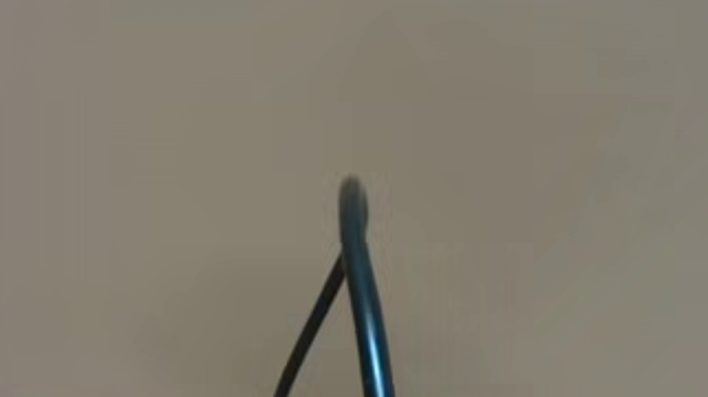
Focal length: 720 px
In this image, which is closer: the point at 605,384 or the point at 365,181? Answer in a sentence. I'd say the point at 365,181.
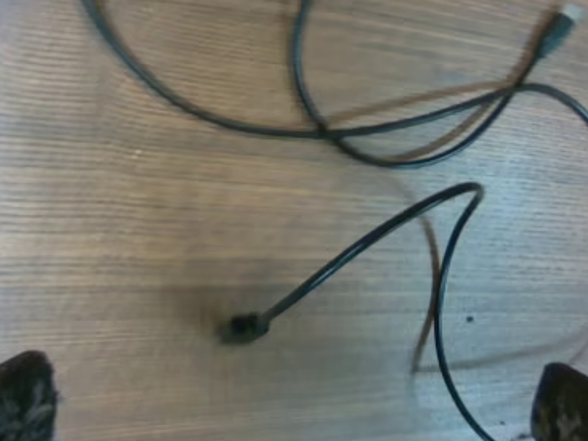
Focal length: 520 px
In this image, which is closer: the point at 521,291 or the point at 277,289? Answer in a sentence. I'd say the point at 277,289.
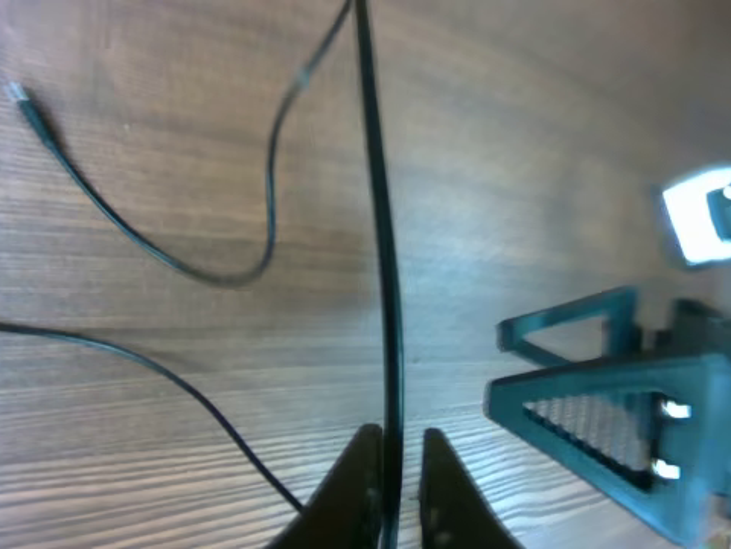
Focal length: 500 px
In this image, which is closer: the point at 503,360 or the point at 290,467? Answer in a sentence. I'd say the point at 290,467.
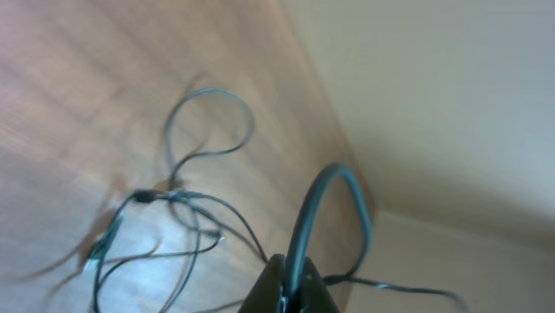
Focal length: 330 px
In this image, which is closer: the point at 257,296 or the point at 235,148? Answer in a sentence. I'd say the point at 257,296.
